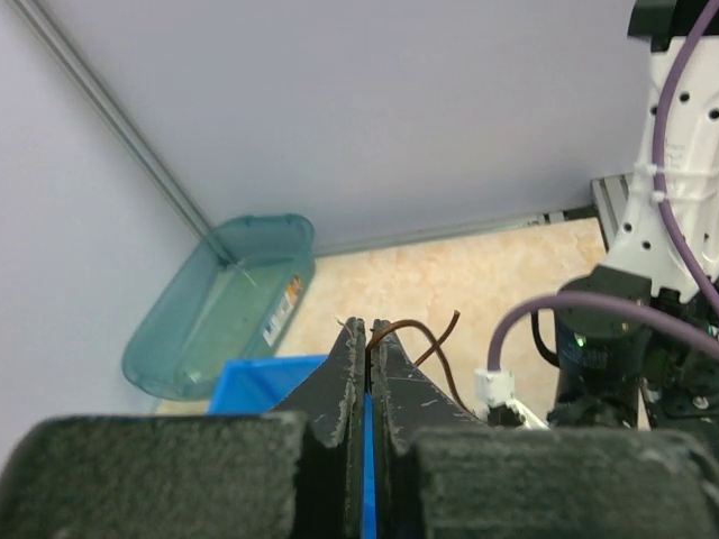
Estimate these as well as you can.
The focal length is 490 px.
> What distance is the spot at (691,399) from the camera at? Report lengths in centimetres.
50.7
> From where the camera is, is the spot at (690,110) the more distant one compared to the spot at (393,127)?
No.
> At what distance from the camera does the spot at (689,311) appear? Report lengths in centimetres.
35.9
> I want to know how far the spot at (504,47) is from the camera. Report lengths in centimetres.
64.6
